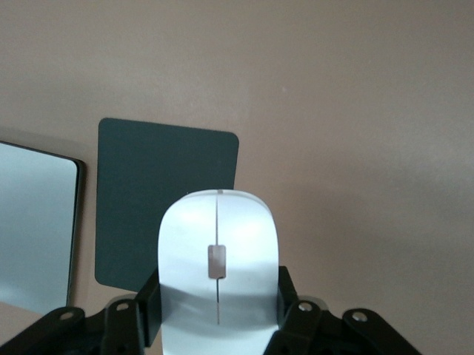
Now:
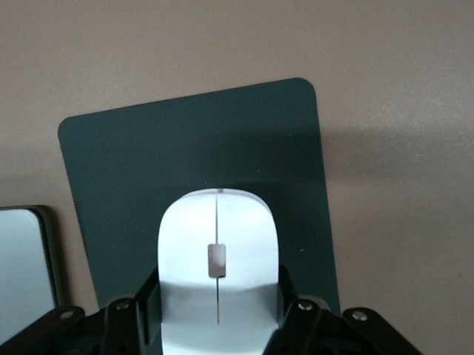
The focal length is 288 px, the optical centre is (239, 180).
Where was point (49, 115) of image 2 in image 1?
[96, 113]
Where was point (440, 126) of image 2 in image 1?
[302, 181]
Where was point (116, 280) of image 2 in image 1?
[108, 213]
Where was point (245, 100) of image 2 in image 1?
[200, 136]
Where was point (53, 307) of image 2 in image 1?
[72, 216]
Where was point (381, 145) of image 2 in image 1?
[267, 182]
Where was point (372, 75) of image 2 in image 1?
[272, 142]
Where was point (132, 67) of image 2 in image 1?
[146, 101]
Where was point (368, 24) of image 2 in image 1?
[276, 114]
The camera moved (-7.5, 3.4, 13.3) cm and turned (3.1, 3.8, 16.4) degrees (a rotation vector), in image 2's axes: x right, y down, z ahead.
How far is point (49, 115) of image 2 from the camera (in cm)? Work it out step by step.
In image 1: (96, 113)
Lens distortion: small
With the camera's turn undone = (96, 113) rotated by (-3.1, -3.8, -16.4) degrees = (61, 174)
Shift in y = 174 − 115 = 59 px
Pixels from centre = 174 − 180 = -6 px
Depth = (focal length × move down − pixels from centre × move ahead) / shift = (288 × 3.4 − (-6) × 13.3) / 59 = (979.2 − (-79.8)) / 59 = 1059 / 59 = 17.9 cm
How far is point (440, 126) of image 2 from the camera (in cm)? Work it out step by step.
In image 1: (302, 181)
Lens distortion: small
With the camera's turn undone = (302, 181) rotated by (-3.1, -3.8, -16.4) degrees = (282, 181)
Shift in x = 282 − 440 = -158 px
Pixels from centre = 282 − 239 = 43 px
Depth = (focal length × move right − pixels from centre × move ahead) / shift = (288 × (-7.5) − 43 × 13.3) / (-158) = (-2160 − 571.9) / (-158) = -2731.9 / (-158) = 17.3 cm
